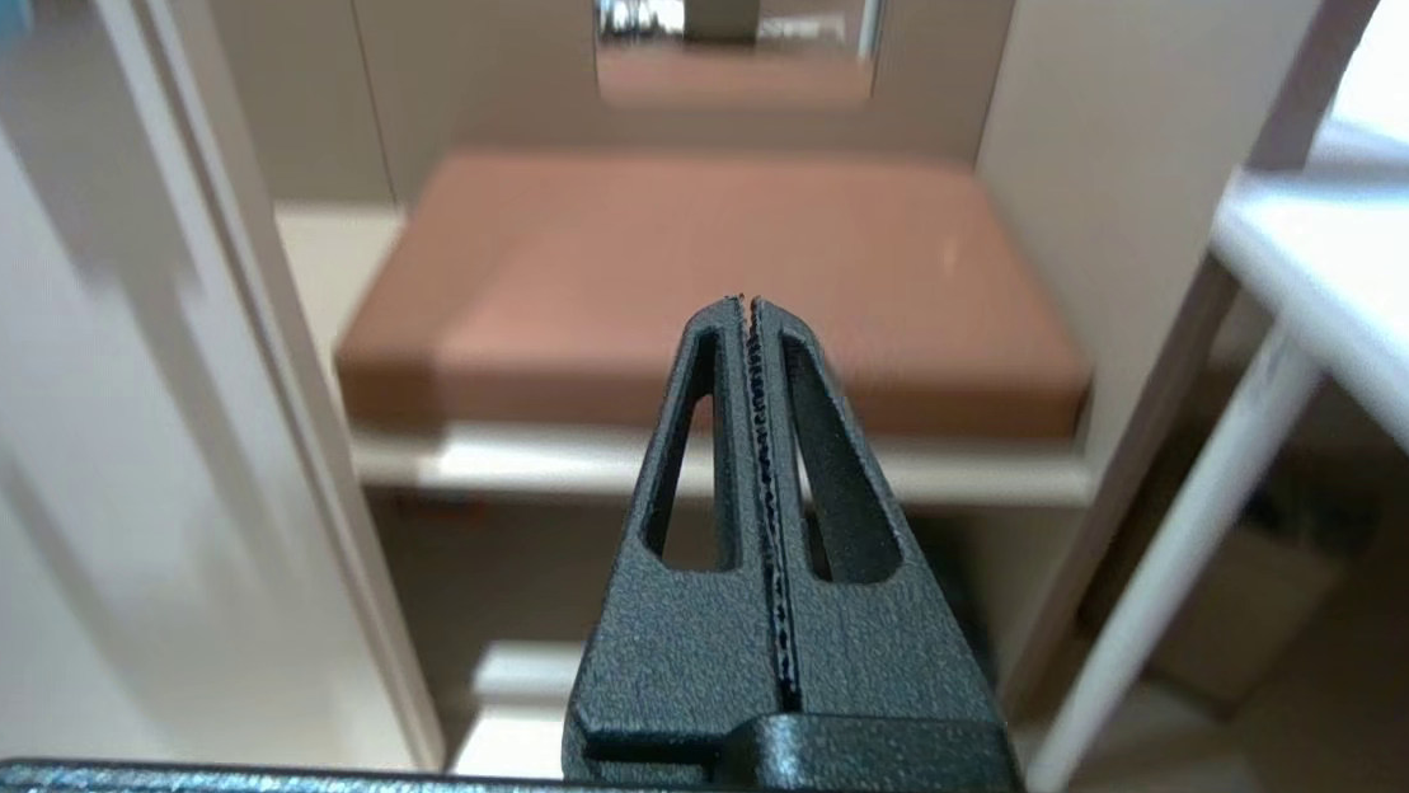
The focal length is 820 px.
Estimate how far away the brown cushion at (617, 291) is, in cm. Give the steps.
Actual size: about 66.3 cm
Endpoints: (371, 288), (1047, 298)
Apparent size = sqrt((1047 - 371)^2 + (298 - 288)^2) = 676 px
Distance from the camera = focal length * actual size / apparent size = 820 * 66.3 / 676 = 80.4 cm
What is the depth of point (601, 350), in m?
0.732
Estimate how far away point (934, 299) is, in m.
0.795
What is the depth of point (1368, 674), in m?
1.044
